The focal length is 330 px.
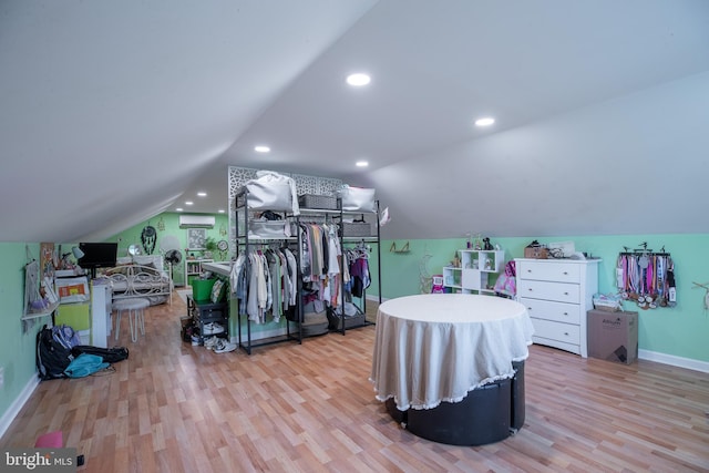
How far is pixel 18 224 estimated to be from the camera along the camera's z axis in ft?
7.02

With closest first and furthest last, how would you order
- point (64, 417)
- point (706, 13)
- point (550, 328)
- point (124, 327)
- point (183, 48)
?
point (183, 48) → point (706, 13) → point (64, 417) → point (550, 328) → point (124, 327)

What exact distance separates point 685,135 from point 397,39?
8.07ft

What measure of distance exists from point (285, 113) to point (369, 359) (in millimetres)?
2617

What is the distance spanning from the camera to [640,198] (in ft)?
10.5

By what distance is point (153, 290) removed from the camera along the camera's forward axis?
6.56 meters

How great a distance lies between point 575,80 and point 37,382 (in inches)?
200

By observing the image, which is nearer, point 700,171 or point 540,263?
point 700,171

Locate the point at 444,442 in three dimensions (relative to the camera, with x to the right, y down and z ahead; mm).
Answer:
(572, 1305, 2102)

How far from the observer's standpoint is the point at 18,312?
2.69 meters

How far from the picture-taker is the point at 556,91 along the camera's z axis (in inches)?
92.2

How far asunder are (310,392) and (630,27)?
3.18 m

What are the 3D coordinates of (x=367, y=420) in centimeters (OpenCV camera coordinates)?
(9, 133, 239)

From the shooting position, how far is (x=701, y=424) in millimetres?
2268

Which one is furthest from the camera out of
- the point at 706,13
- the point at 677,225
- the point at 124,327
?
the point at 124,327

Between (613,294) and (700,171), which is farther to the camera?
(613,294)

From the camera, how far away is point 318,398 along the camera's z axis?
274 centimetres

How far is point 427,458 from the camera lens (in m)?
1.97

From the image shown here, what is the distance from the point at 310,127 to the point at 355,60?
120 centimetres

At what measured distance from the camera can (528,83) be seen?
2221mm

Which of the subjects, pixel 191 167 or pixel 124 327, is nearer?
pixel 191 167

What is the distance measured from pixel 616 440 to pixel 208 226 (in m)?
10.8

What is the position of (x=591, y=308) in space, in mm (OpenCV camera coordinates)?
(2629, 800, 3689)
